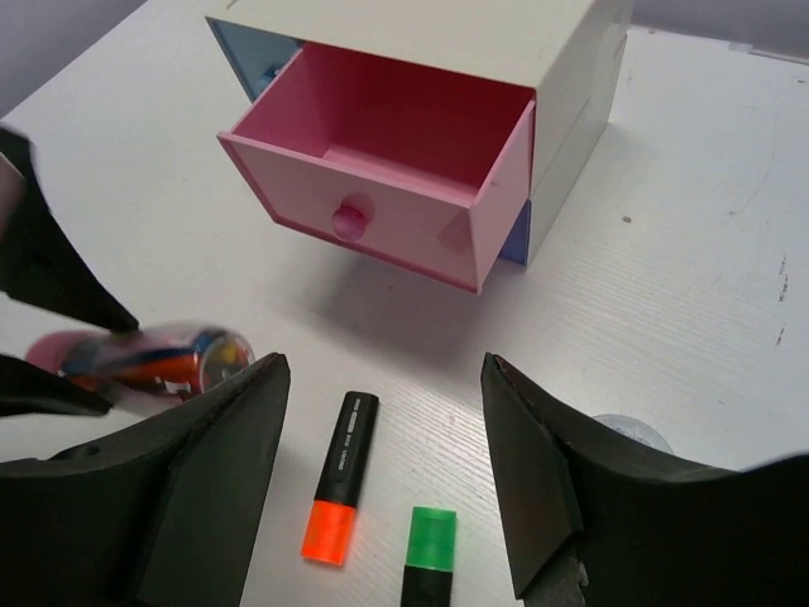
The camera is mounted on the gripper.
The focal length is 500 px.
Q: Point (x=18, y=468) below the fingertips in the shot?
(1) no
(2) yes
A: 2
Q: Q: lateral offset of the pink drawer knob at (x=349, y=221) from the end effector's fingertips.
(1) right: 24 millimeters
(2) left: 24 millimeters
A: 2
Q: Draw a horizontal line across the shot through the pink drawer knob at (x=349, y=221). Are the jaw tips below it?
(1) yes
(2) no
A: 1
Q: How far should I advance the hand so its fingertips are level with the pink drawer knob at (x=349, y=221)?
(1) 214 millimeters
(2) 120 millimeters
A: 2
